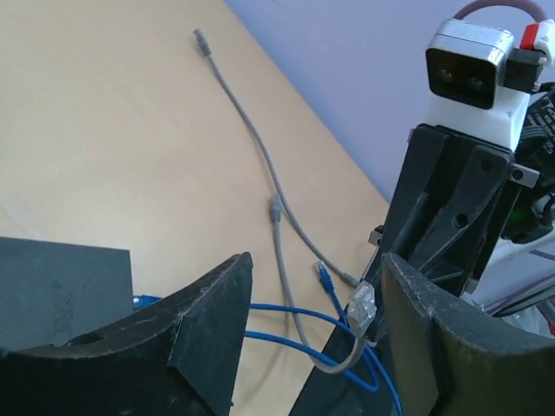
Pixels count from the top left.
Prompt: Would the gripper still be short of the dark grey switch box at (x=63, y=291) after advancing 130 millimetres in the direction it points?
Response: no

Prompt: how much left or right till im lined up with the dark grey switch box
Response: Something like 184 millimetres to the left.

